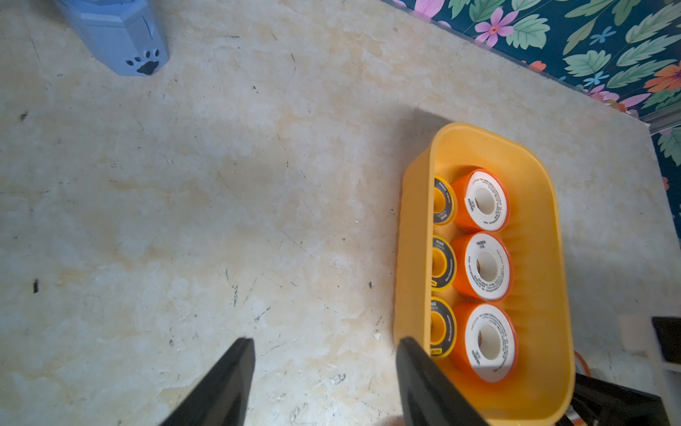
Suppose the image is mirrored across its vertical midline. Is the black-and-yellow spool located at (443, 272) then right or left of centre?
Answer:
left
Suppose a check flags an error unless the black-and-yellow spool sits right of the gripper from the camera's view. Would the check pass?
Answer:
yes
